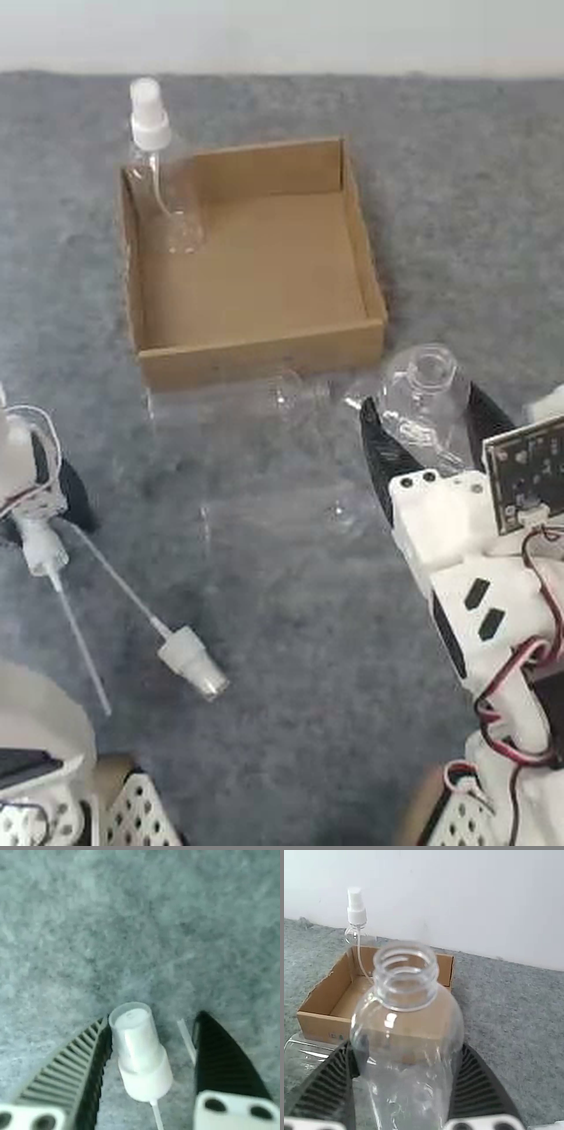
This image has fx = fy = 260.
### Does the surface at <485, 887> lie beyond 200 millimetres of the camera? (yes/no)
yes

### Does the surface at <557, 909> lie beyond 300 millimetres of the camera? (yes/no)
yes

### Does the surface at <402, 890> lie beyond 200 millimetres of the camera? (yes/no)
yes

### Does the surface at <561, 1081> lie beyond 110 millimetres of the camera? (yes/no)
yes

### Does the surface at <458, 934> lie beyond 920 millimetres of the camera? (yes/no)
no

### Does the surface at <557, 1061> lie beyond 100 millimetres of the camera? (yes/no)
yes

